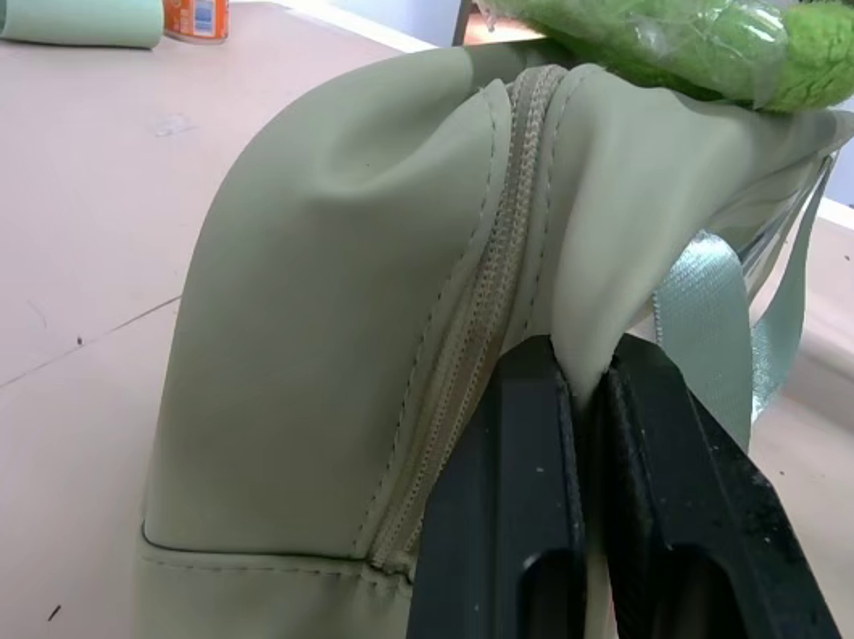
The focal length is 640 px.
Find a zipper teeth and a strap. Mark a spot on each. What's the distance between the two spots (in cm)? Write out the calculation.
Zipper teeth: at (471, 350), depth ≈ 9.8 cm
Strap: at (735, 366), depth ≈ 11.4 cm
Offset across the image ≈ 4.6 cm
Depth offset = 11.4 - 9.8 = 1.6 cm
Total distance = √(offset across the image² + depth offset²) = √(4.6² + 1.6²) = 4.9 cm
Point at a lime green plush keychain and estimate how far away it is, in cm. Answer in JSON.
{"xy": [667, 24], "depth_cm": 10.9}
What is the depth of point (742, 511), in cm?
6.2
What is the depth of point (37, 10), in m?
0.446
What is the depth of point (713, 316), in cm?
10.6
